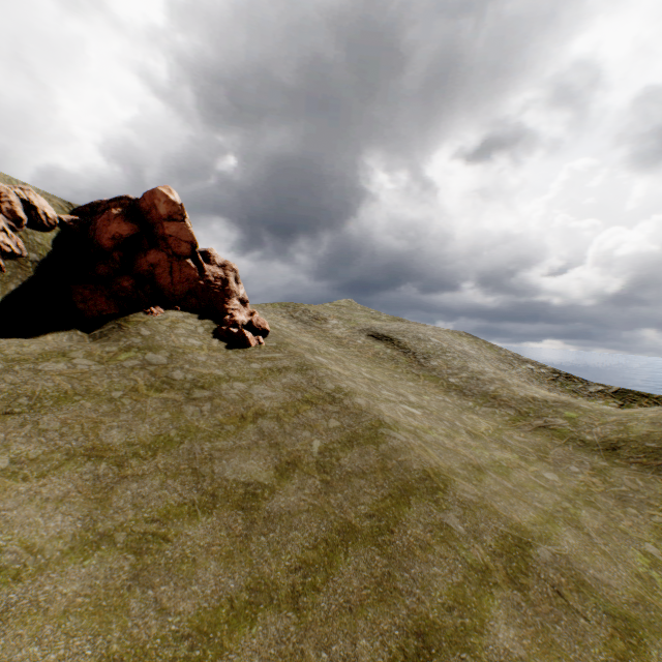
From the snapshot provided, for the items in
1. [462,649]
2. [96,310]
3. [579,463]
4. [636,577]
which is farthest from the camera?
[579,463]

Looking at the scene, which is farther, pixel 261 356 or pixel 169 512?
pixel 261 356

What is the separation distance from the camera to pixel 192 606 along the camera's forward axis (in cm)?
793

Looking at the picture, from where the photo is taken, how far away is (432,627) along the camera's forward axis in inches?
331

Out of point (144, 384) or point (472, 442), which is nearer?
point (144, 384)

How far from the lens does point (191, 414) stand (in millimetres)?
13914

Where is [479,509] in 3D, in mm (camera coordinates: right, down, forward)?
(5567, 6692, 12414)

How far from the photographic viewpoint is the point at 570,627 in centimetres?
934

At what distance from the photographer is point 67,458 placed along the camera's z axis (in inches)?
414

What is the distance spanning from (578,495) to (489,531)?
8.61 meters

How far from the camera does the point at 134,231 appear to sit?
841 inches

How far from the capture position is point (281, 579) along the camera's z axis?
8.96 metres

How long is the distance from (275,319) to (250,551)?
35703 millimetres

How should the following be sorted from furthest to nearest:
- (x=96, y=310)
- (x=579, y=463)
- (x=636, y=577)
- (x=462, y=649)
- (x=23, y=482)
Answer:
1. (x=579, y=463)
2. (x=96, y=310)
3. (x=636, y=577)
4. (x=23, y=482)
5. (x=462, y=649)

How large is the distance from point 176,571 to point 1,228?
63.8ft

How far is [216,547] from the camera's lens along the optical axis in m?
9.34

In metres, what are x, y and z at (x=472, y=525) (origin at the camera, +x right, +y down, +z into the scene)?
(4.96, 6.85, 11.63)

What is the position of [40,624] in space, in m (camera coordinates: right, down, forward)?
(-5.89, 5.96, 6.72)

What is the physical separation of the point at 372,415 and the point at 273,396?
4971 mm

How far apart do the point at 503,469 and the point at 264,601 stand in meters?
13.8

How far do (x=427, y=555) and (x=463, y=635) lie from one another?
207cm

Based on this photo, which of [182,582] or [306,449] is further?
[306,449]

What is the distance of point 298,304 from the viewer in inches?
2218
